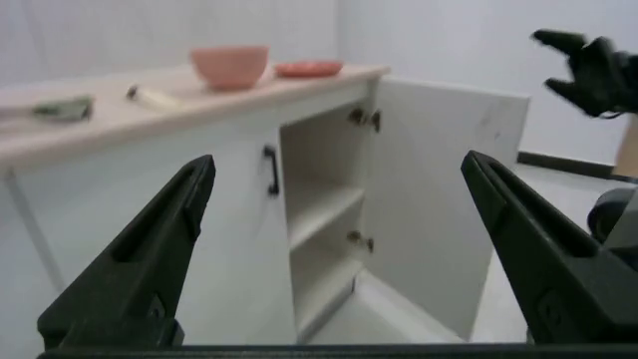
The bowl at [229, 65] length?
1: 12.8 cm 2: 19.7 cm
1
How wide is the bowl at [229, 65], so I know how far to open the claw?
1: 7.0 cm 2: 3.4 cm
1
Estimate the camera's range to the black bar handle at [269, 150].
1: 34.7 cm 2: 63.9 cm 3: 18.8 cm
2
